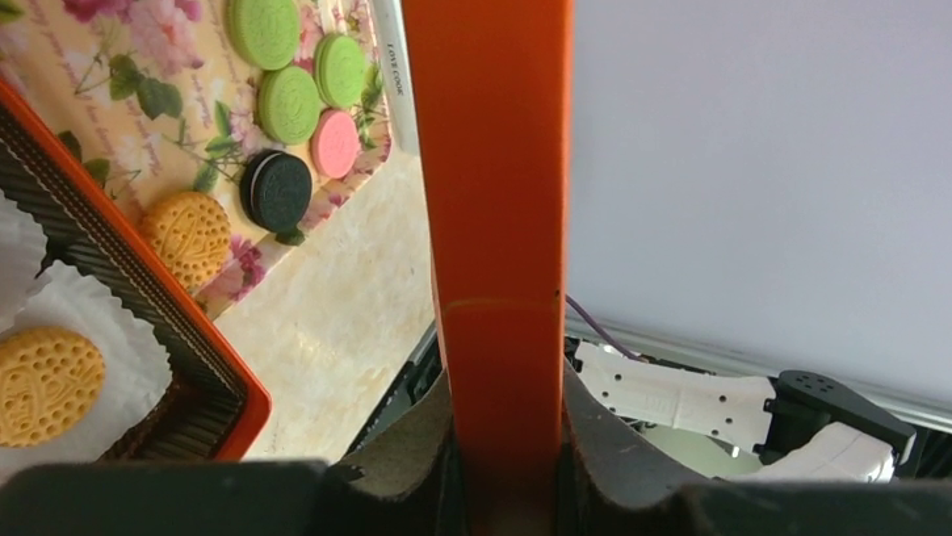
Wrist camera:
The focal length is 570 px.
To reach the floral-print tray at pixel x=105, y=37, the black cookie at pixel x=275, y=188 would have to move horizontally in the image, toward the left.
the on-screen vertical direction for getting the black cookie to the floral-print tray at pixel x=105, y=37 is up
